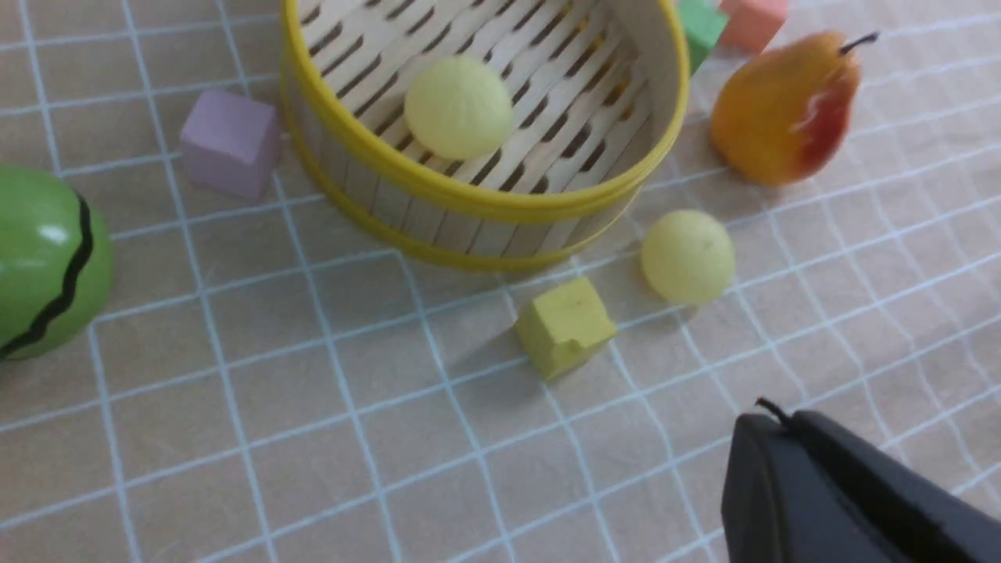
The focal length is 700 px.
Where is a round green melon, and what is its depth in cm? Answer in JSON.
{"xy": [47, 258], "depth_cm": 25.7}
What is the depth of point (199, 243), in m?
0.343
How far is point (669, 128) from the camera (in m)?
0.383
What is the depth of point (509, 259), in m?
0.376
